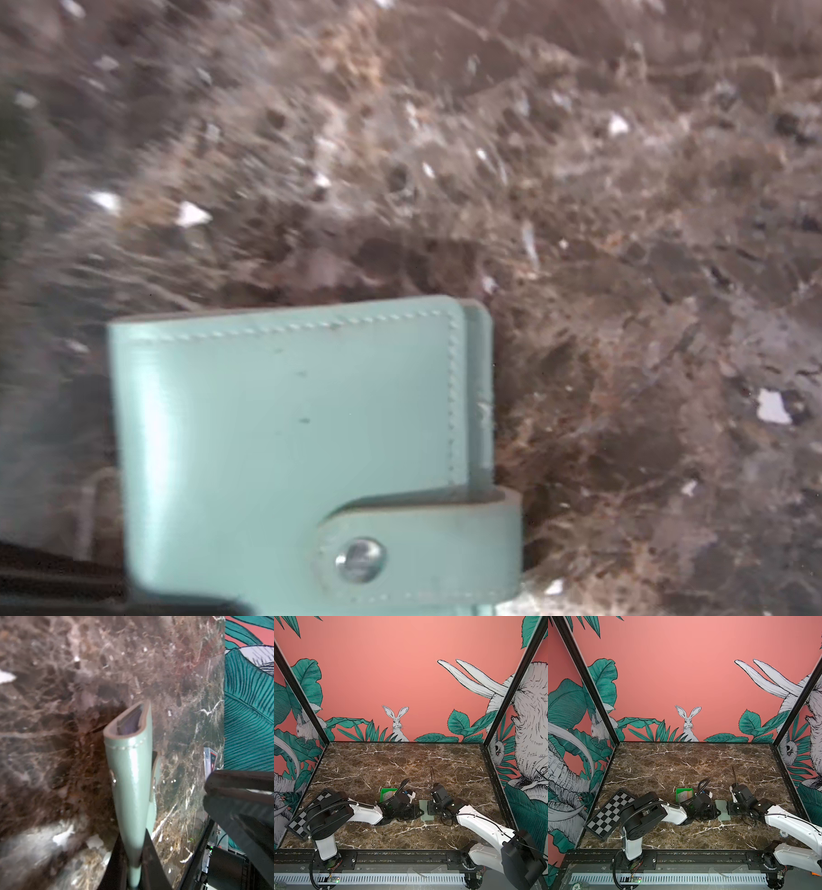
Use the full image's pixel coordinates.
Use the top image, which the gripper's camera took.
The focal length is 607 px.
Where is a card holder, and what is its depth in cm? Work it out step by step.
Position in the image: (302, 442)
Opposite edges: (127, 570), (521, 538)
Size in the image = sqrt((521 - 127)^2 + (570 - 538)^2) = 395 px
Actual size: about 8.7 cm
Distance = focal length * actual size / size in the image = 607 * 8.7 / 395 = 13.4 cm
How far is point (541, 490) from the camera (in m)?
0.14
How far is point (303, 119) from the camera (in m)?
0.16
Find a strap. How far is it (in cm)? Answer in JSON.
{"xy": [415, 546], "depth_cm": 13.4}
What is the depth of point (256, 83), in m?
0.16
